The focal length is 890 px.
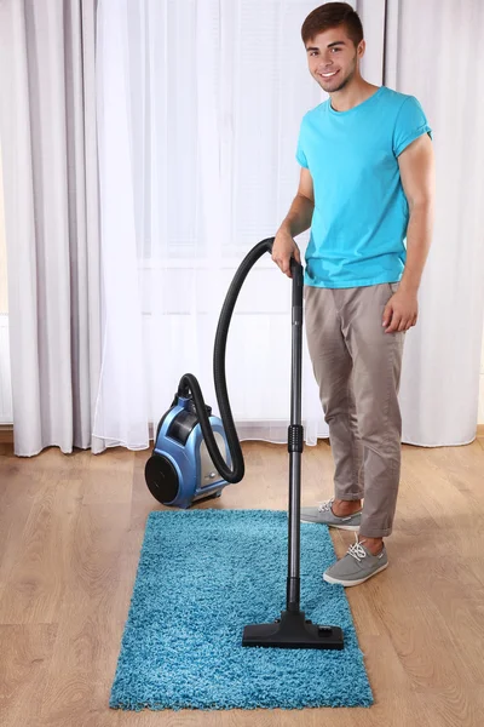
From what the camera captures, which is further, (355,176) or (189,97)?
(189,97)

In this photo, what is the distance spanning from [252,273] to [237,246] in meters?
0.13

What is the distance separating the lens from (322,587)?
2.51 meters

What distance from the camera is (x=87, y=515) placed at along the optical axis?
10.0 ft

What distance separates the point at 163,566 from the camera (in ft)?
8.66

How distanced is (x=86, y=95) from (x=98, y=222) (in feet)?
1.61

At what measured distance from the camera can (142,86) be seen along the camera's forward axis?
3531 millimetres

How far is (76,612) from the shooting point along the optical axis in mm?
2365

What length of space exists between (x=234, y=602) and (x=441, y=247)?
6.31 feet

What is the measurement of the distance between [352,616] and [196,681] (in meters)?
0.53

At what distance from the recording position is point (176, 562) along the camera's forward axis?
2662mm

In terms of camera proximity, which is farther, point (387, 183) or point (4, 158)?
point (4, 158)

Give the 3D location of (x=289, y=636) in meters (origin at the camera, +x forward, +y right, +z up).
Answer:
(2.19, 0.12, -0.67)

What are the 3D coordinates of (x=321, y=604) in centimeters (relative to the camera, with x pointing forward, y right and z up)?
(241, 21, -65)

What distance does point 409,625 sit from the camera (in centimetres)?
230

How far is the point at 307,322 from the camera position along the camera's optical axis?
2.65 meters

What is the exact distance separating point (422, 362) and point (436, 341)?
0.35ft

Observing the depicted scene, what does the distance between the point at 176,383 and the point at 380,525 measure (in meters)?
1.43

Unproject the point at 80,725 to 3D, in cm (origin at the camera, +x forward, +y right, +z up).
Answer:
(186, -34, -75)

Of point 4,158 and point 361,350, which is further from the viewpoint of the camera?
point 4,158

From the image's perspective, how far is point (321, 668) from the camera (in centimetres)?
208
